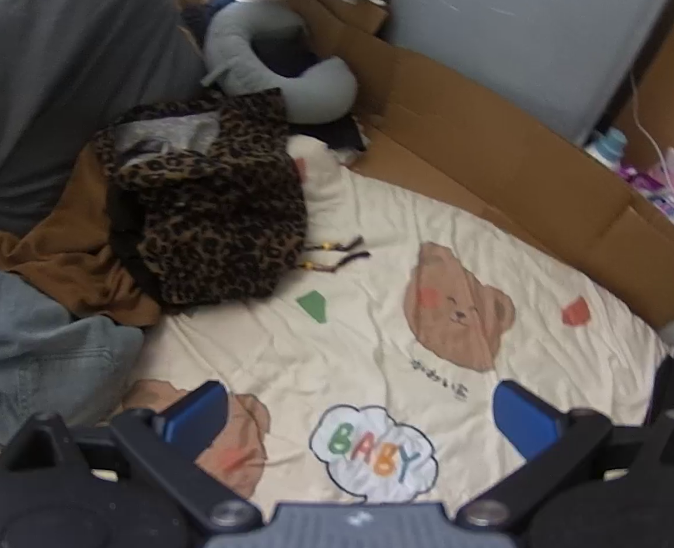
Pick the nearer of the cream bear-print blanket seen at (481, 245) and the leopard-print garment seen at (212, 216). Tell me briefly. Closer: the leopard-print garment
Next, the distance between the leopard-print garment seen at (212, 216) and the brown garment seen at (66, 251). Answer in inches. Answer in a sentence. It's about 8.5 inches.
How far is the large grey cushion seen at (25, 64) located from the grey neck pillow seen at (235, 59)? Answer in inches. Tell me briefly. Looks like 13.5 inches.
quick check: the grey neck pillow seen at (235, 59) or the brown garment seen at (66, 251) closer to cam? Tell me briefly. the brown garment
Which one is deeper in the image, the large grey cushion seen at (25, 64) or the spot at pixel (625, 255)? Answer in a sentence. The spot at pixel (625, 255), it's more distant.
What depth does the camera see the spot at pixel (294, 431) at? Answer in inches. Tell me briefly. About 21.1 inches.
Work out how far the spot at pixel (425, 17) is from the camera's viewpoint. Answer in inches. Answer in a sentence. It's about 25.9 inches away.
